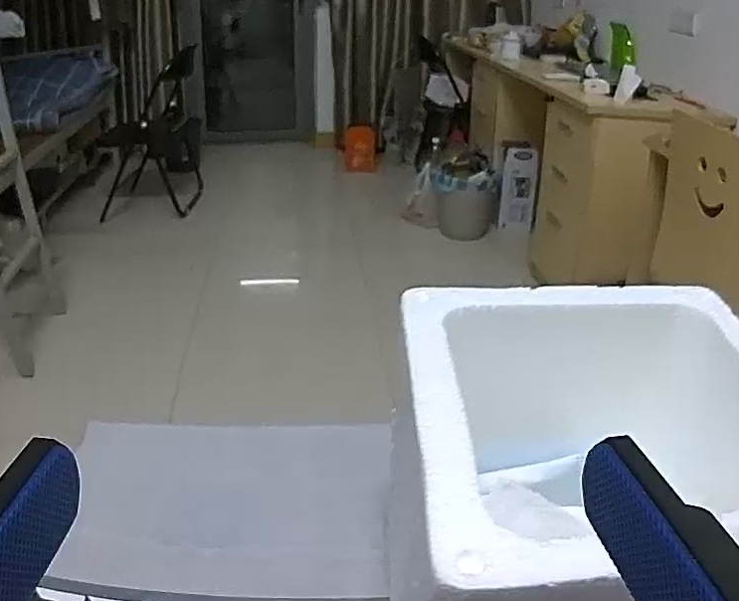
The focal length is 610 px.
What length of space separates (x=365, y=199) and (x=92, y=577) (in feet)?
8.910

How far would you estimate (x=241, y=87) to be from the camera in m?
3.635

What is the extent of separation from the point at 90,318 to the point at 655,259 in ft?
5.687

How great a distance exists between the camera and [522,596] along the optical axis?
0.523 ft

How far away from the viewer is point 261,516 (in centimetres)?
37.0

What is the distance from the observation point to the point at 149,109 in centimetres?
278.0

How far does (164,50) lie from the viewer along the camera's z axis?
3.259 metres

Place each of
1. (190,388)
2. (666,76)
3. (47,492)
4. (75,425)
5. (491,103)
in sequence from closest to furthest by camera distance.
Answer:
(47,492), (75,425), (190,388), (666,76), (491,103)

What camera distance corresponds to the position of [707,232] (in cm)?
111.9

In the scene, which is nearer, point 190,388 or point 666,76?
point 190,388

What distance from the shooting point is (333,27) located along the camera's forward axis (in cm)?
334.5

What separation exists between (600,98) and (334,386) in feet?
3.890

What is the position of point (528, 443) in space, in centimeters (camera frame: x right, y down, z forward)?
(9.0, 8.1, 33.2)

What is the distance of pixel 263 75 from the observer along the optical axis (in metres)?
3.607

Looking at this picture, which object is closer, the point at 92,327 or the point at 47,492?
the point at 47,492

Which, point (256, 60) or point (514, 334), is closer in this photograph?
point (514, 334)

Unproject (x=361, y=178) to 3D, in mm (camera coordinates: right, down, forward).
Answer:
(-39, -644, 3206)

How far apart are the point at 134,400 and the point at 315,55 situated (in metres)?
2.667

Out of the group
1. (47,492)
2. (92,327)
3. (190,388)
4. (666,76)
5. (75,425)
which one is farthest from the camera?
(666,76)

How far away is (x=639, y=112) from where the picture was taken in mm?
1622

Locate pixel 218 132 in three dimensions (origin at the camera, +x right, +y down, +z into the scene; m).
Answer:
(-0.971, -1.079, 3.768)

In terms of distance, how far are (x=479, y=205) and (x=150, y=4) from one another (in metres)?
2.257

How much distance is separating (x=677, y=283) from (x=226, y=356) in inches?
49.49
